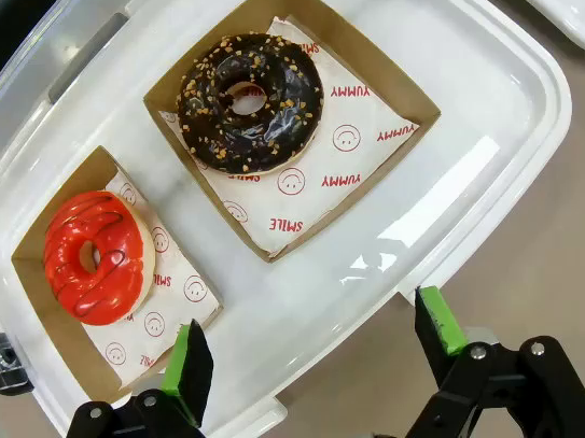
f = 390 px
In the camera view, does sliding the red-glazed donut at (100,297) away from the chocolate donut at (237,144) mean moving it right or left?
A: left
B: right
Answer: A
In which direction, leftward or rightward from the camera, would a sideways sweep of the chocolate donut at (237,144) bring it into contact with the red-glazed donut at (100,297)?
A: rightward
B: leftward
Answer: B
